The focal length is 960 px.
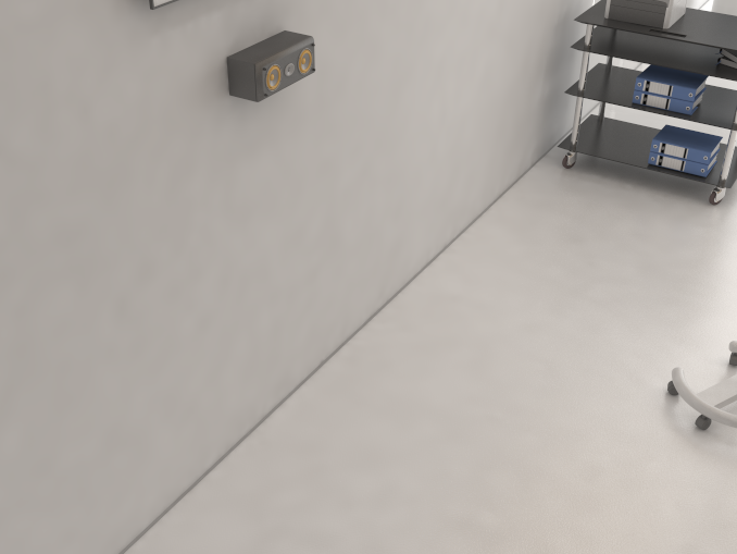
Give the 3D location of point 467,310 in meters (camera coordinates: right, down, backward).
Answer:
(0.45, 0.15, -4.32)

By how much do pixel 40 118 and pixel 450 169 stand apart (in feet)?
8.30

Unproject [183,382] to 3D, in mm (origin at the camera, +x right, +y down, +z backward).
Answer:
(-604, 345, -3149)

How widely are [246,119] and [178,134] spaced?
32 centimetres

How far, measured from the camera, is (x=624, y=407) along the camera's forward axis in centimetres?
375

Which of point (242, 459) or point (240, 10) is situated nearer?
point (240, 10)

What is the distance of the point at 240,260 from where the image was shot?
128 inches

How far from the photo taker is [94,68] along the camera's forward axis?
244 centimetres

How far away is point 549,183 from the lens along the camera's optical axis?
5.42m

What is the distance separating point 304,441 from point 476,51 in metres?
2.00

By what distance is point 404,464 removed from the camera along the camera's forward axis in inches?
136

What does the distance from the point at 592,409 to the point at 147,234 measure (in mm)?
1897

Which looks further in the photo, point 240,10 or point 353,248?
point 353,248

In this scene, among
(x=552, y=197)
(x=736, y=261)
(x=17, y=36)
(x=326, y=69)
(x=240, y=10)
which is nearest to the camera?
(x=17, y=36)

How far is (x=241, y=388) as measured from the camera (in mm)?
3478

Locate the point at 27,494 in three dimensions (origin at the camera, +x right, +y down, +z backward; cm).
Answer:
(-94, 60, -265)

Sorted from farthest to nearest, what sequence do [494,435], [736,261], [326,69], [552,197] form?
[552,197], [736,261], [494,435], [326,69]

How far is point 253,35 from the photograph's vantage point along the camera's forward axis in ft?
9.74

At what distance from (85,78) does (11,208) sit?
1.22ft

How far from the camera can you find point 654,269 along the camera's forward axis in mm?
4641

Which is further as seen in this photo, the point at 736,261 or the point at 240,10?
the point at 736,261

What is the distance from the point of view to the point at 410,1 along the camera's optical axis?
12.4ft

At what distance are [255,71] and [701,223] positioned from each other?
9.95 feet
